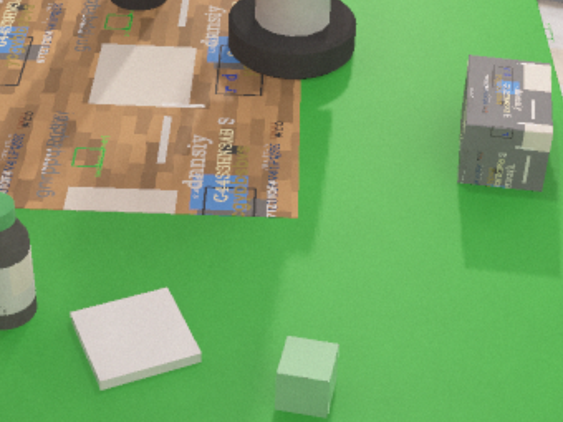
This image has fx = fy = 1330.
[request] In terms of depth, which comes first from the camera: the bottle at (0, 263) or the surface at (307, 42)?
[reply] The bottle at (0, 263).
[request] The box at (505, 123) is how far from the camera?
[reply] 112.2 cm.
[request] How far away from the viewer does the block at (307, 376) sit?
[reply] 92.5 cm.
